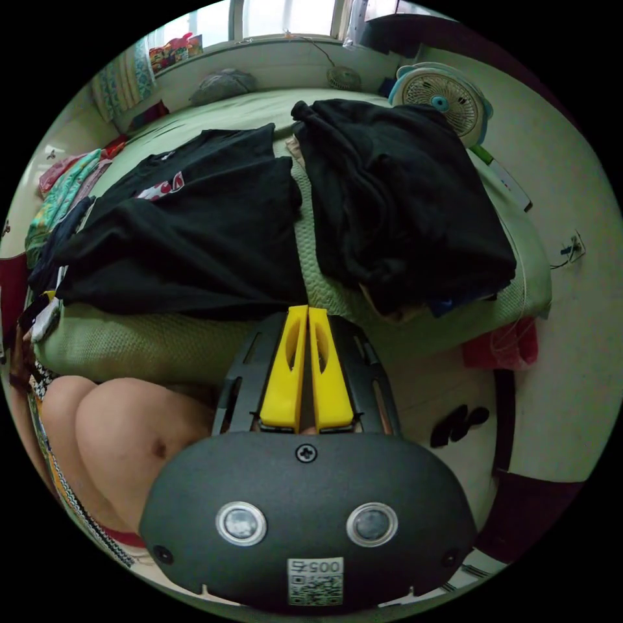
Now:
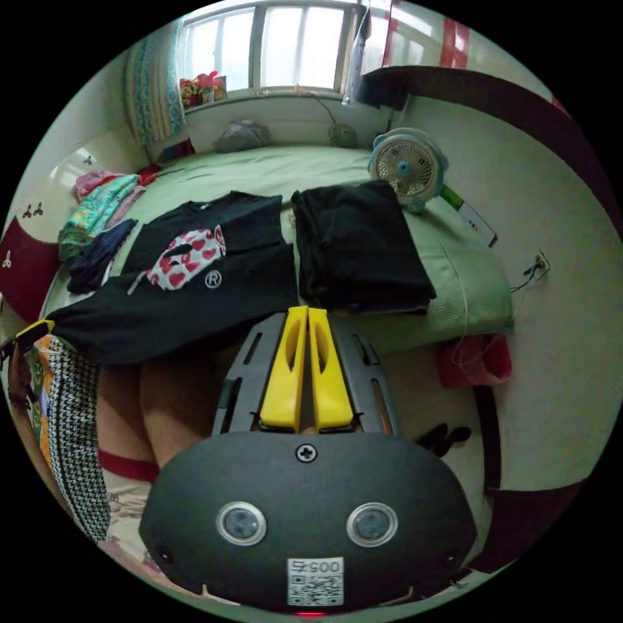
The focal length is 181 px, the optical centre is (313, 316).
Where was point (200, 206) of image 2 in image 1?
[162, 157]
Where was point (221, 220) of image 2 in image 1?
[184, 165]
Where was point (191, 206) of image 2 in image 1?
[151, 160]
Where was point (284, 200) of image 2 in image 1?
[278, 128]
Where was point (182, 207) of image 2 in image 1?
[140, 164]
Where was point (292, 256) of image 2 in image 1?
[298, 199]
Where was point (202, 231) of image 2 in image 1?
[158, 185]
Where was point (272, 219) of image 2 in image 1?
[261, 150]
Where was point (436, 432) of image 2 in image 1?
[456, 414]
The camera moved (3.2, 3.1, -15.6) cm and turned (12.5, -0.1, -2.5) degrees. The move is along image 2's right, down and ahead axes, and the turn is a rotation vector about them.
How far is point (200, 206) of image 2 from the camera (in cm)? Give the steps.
In image 1: (162, 157)
Lens distortion: too large to triangulate
Estimated depth ≈ 46.6 cm
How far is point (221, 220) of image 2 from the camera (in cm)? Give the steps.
In image 1: (184, 165)
Lens distortion: too large to triangulate
Estimated depth ≈ 42.2 cm
